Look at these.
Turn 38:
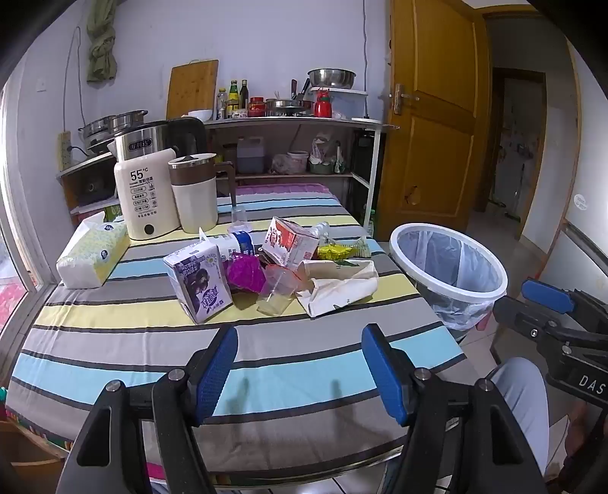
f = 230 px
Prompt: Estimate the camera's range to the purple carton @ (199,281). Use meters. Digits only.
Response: 0.21

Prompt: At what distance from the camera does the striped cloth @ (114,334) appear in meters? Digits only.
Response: 0.20

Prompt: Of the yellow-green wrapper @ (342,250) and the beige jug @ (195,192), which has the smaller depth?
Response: yellow-green wrapper

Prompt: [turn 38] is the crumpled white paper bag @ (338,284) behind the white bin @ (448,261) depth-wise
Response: no

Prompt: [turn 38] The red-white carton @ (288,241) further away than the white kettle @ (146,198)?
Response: no

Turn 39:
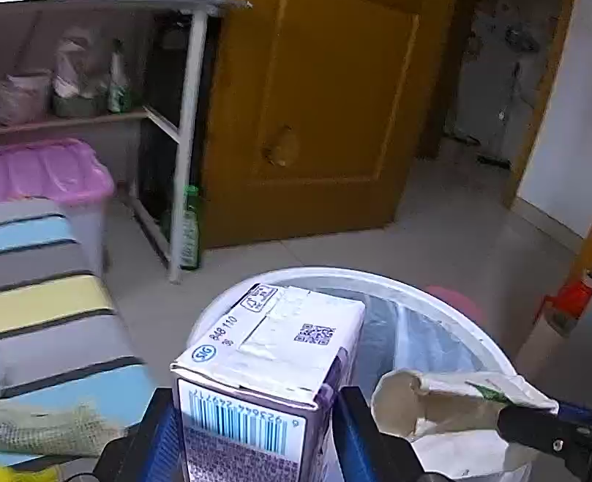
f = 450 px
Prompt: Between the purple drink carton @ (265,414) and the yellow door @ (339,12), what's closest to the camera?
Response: purple drink carton

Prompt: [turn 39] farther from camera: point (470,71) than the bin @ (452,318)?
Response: yes

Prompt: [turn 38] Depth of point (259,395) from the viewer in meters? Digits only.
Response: 0.17

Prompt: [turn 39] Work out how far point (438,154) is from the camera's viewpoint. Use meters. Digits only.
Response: 2.99

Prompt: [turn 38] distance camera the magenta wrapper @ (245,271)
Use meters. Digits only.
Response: 0.24

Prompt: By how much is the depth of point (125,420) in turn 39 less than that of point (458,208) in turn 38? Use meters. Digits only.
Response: 1.13

